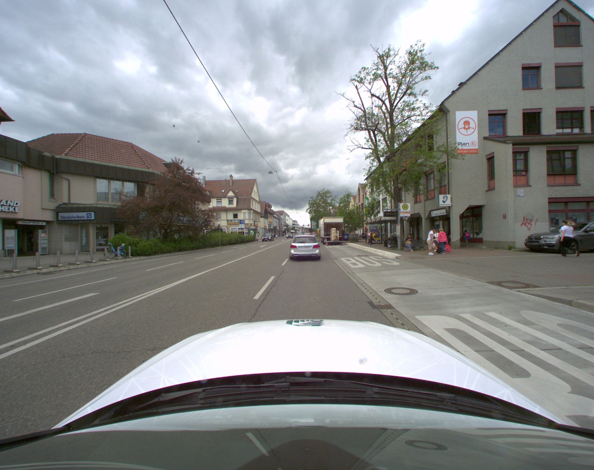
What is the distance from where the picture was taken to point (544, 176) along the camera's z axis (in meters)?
14.1

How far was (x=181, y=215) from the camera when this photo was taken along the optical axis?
22583 millimetres

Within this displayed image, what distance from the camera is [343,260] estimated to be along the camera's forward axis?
1286 cm

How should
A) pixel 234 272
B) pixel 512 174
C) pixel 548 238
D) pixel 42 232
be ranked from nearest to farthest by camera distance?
pixel 234 272 < pixel 548 238 < pixel 512 174 < pixel 42 232

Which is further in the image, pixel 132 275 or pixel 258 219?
pixel 258 219

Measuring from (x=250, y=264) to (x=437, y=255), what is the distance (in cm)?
1036

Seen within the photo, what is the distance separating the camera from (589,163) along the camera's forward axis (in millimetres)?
13996

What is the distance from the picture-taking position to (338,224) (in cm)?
3584

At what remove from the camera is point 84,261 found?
1478 centimetres

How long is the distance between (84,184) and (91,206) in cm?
286

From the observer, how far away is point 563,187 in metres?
14.1

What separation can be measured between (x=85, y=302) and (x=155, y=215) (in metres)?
15.6

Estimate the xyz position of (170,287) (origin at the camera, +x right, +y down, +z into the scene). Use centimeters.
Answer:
(-365, 148, 672)

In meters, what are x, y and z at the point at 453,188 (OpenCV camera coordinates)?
(11.04, -3.27, 15.87)

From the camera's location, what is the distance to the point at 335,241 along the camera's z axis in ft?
92.9

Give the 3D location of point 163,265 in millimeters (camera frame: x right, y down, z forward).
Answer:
(-6891, 1551, 12053)

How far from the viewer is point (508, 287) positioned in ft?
17.8

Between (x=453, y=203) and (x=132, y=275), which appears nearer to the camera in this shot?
(x=132, y=275)

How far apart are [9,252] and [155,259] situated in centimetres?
1129

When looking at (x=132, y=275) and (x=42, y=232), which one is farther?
(x=42, y=232)

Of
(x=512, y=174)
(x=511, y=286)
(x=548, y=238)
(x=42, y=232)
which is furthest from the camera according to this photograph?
(x=42, y=232)

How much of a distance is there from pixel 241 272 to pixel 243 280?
147 cm

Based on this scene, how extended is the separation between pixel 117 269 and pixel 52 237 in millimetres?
15077
